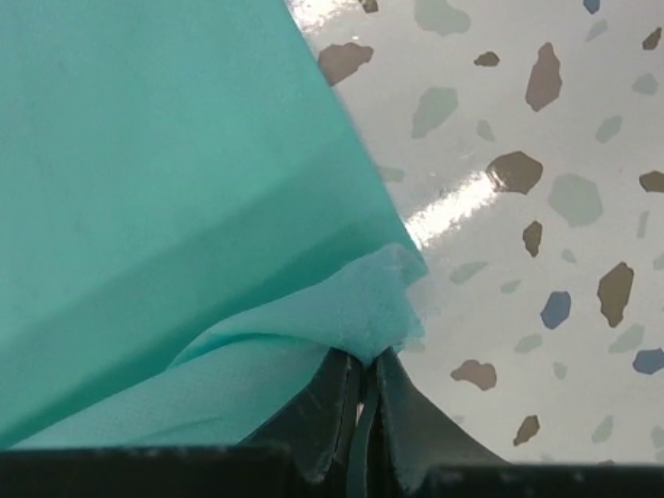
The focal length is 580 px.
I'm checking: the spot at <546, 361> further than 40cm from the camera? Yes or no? no
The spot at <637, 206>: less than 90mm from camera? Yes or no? no
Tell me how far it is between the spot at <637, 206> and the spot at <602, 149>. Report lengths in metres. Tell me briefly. The 3D distance between the spot at <637, 206> and the spot at <602, 149> comes to 0.027m.
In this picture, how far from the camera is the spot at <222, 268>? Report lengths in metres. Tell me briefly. The z-distance from the camera to the spot at <222, 268> is 0.208m.
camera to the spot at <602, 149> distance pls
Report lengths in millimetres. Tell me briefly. The spot at <602, 149> sits 209mm from the camera.
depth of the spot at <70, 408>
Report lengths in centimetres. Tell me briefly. In this image, the depth of the spot at <70, 408> is roughly 21.4cm.
